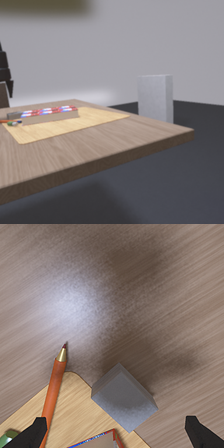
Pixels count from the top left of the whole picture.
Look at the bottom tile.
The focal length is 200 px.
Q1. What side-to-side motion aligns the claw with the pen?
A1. 55mm left

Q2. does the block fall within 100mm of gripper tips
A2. Yes

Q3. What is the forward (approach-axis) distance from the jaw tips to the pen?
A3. Approx. 60mm

